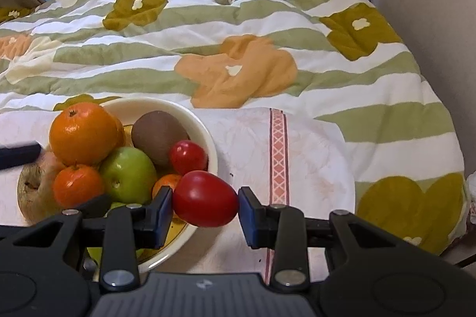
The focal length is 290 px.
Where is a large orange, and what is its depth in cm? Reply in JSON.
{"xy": [84, 133], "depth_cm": 21.4}
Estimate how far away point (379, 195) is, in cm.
40.4
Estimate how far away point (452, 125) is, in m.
0.40
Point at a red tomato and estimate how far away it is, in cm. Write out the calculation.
Position in the image: (204, 200)
Opposite edges: (177, 185), (234, 217)
Size in the image = √((234 − 177)² + (217 − 185)²) = 65 px
Physical size ≈ 3.1 cm
Depth = focal length × physical size ÷ size in the image = 290 × 3.1 ÷ 65 = 13.8 cm
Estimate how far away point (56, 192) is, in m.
0.20
